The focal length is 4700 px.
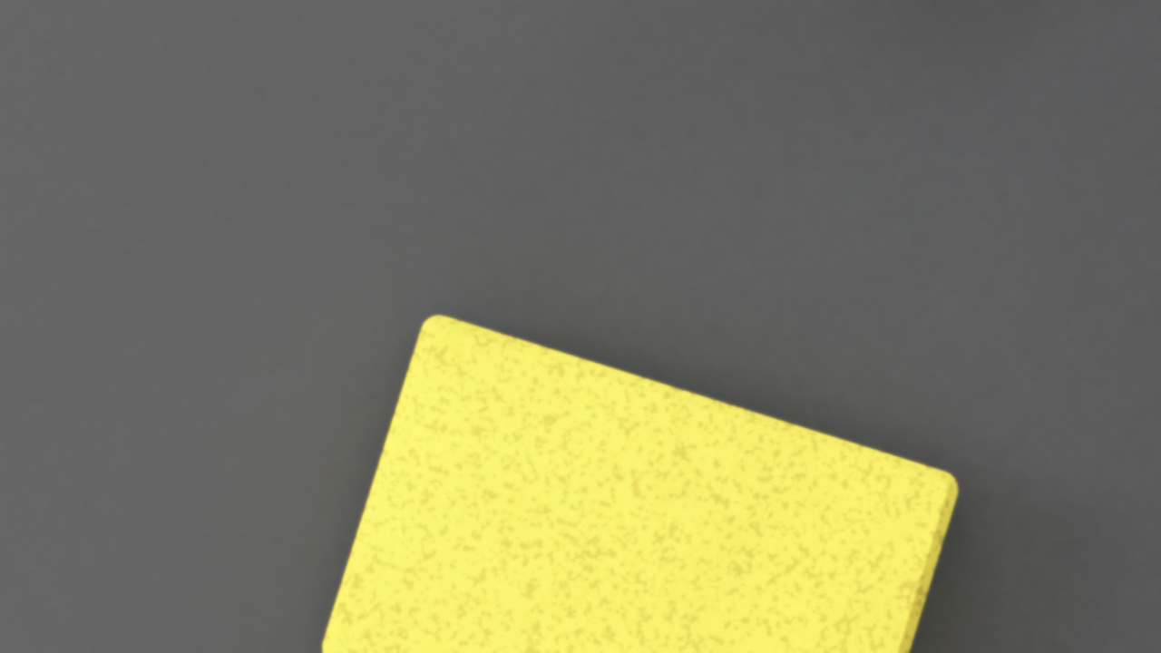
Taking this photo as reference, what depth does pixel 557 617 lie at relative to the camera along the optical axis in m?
0.813

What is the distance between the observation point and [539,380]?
815 mm

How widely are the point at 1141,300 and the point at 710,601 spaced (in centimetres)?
9.9

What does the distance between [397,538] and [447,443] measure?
0.061 feet

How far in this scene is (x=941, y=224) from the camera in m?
0.843

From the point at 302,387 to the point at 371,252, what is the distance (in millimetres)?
27

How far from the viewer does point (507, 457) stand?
0.814 metres

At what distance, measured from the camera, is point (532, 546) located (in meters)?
0.814

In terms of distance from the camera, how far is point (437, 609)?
813 millimetres

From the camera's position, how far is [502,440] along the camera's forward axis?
0.814 metres

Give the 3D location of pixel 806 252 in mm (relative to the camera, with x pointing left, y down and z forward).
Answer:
(-41, -13, 843)

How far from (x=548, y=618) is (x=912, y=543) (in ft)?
0.212

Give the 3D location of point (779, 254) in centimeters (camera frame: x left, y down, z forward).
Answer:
(-3.6, -1.3, 84.3)

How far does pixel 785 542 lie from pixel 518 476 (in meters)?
0.048

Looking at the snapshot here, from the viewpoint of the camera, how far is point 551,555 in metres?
0.813

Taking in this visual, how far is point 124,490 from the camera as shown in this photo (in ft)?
2.756

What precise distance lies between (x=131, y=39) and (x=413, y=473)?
98 millimetres

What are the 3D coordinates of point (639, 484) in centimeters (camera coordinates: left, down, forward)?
(-1.0, 2.7, 81.4)
